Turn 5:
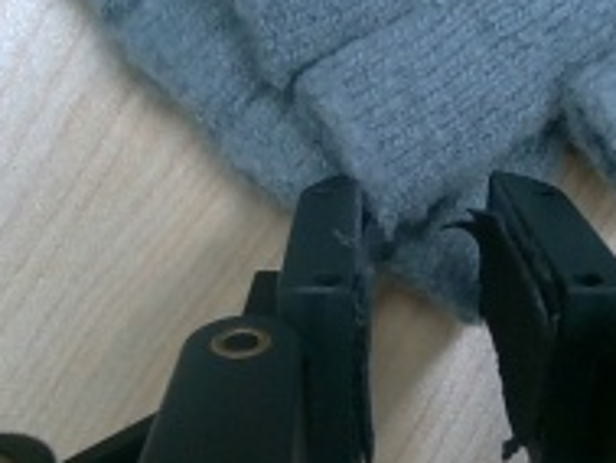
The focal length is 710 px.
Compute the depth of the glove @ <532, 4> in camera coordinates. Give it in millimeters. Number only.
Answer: 110
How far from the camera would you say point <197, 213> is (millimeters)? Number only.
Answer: 112
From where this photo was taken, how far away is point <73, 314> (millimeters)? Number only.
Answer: 108
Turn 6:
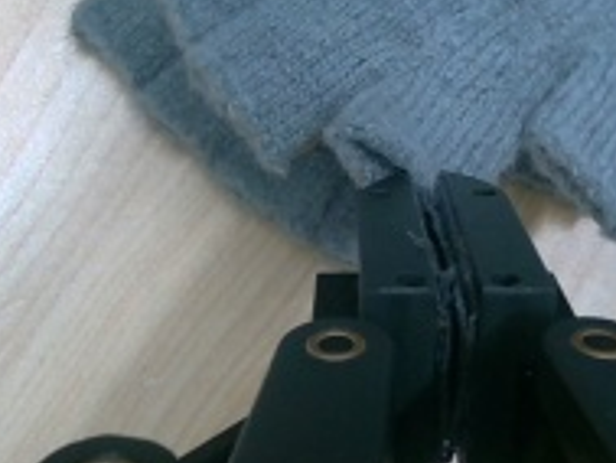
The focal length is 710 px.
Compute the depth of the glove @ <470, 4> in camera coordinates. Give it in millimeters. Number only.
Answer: 148
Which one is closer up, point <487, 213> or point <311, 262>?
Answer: point <487, 213>
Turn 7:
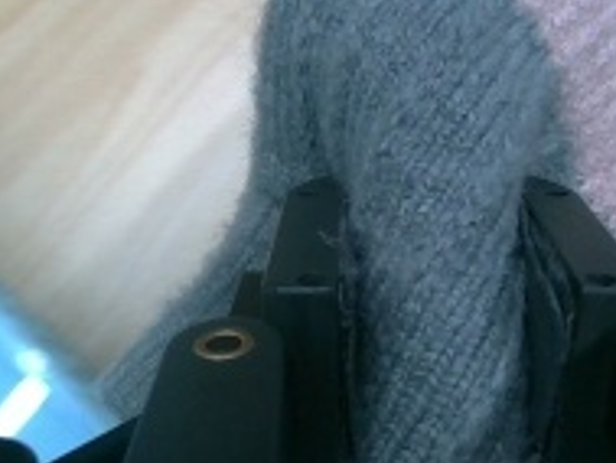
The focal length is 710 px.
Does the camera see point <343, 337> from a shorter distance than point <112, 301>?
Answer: Yes.
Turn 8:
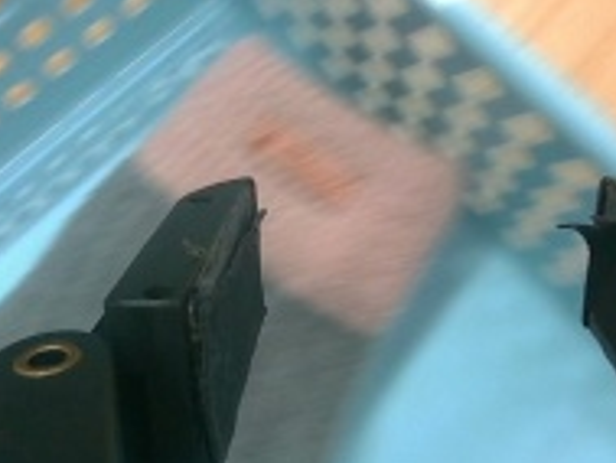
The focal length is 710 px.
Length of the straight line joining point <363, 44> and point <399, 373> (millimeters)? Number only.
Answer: 97
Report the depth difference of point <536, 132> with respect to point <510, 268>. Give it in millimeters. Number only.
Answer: -61
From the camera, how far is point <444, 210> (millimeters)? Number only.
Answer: 188
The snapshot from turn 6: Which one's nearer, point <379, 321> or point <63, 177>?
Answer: point <379, 321>
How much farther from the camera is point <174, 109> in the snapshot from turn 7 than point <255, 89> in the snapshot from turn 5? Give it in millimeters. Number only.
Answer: 180
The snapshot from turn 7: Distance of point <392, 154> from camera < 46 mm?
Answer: No.
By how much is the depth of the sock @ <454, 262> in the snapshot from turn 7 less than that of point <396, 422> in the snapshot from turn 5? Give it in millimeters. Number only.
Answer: 22
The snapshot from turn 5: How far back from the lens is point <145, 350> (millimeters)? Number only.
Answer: 109
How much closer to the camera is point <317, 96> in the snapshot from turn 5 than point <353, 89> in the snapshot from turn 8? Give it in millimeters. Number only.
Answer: 113
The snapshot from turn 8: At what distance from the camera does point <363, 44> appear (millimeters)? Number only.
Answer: 191
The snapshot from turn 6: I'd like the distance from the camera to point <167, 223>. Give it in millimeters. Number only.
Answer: 151
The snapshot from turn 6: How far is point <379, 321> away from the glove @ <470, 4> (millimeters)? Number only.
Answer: 91
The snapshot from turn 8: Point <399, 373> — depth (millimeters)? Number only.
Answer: 213
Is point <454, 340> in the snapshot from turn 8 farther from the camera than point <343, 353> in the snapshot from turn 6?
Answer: Yes.
